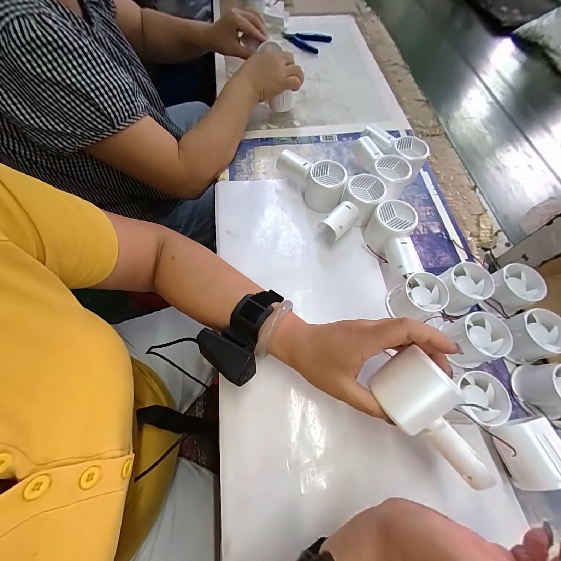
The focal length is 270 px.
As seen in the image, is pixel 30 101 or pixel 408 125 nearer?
pixel 30 101

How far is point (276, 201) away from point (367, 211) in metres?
0.144

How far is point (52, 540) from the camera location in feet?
0.537

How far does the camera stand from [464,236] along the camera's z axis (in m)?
0.412

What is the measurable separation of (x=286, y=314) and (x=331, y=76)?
23.55 inches

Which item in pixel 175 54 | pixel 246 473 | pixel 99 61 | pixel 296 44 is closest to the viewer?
pixel 246 473

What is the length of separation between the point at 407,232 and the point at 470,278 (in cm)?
9.5

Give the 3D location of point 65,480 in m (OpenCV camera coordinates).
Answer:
(-0.143, 0.134, 0.178)

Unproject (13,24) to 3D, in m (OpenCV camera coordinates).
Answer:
(-0.270, -0.259, 0.269)

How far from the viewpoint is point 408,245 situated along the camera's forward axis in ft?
1.139

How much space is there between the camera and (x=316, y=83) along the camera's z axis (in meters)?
0.599

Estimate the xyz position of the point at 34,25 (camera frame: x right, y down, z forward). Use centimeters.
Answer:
(-25.7, -26.6, 27.8)

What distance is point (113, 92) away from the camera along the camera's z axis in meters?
0.323

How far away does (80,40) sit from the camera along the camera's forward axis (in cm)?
29.8

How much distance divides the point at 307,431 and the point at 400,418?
10.9cm

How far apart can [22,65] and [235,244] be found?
29.4 centimetres

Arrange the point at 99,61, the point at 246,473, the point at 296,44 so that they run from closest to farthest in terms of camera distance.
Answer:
the point at 246,473 < the point at 99,61 < the point at 296,44

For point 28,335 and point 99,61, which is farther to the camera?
point 99,61

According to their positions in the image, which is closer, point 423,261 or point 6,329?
point 6,329

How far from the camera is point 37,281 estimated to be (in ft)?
0.629

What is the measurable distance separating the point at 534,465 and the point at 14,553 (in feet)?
1.298

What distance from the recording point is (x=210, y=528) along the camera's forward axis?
397 millimetres

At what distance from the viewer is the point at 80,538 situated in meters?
0.175
